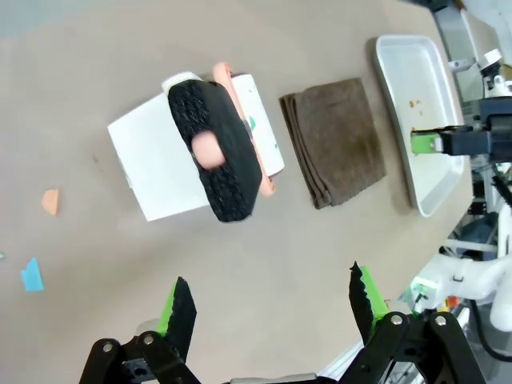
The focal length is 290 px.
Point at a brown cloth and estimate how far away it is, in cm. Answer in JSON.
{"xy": [333, 142], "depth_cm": 39.3}
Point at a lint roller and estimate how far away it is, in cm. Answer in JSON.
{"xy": [220, 153], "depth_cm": 14.9}
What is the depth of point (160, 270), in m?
0.287
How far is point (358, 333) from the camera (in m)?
0.472
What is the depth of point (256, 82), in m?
0.332
